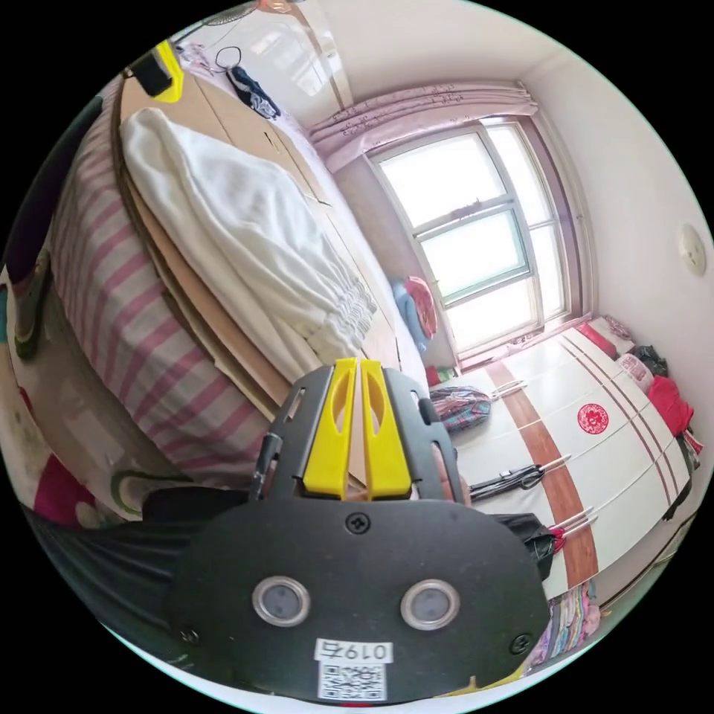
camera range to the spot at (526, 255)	2.3 meters.
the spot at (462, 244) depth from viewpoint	2.4 meters.
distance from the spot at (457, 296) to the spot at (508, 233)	1.3 meters.
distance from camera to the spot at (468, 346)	3.2 meters.
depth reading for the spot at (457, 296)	2.8 meters.
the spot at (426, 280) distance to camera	2.5 meters.
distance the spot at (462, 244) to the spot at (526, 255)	1.1 meters.
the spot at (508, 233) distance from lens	2.2 meters.
